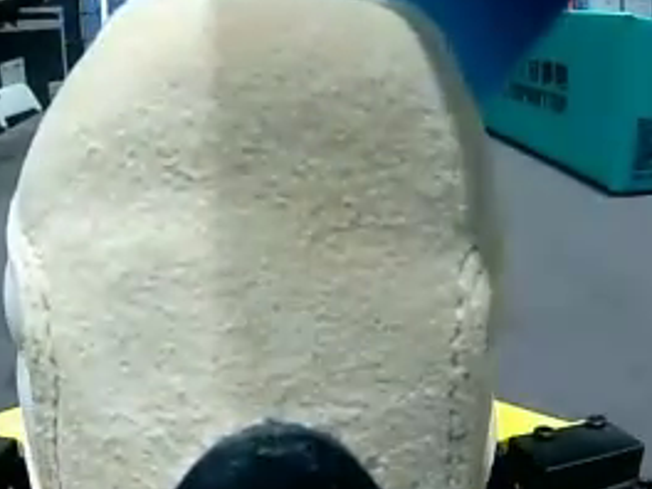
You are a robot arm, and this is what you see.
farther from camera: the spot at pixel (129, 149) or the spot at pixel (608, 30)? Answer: the spot at pixel (608, 30)
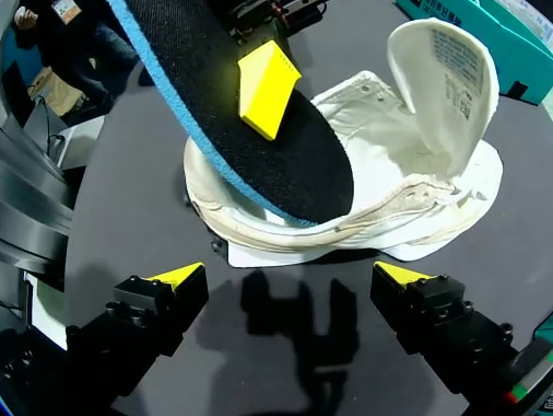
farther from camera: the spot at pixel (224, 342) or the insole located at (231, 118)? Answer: the spot at pixel (224, 342)
